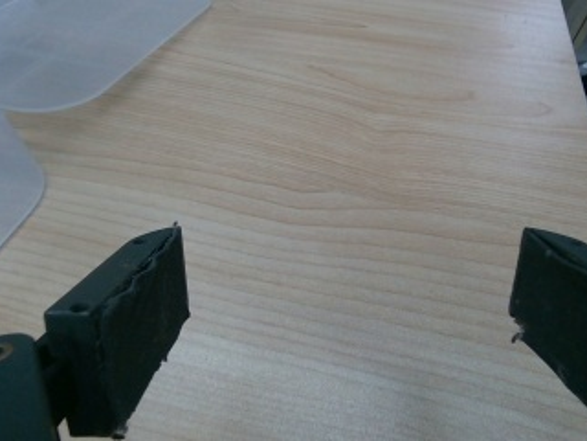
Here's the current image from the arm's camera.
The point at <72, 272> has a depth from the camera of 16 centimeters.
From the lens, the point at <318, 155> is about 20 centimeters away.
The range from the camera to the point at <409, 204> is 18 centimeters.
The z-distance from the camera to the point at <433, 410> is 13 centimeters.
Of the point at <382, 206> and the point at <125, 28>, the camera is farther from the point at <125, 28>.
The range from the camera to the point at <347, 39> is 26 centimeters.
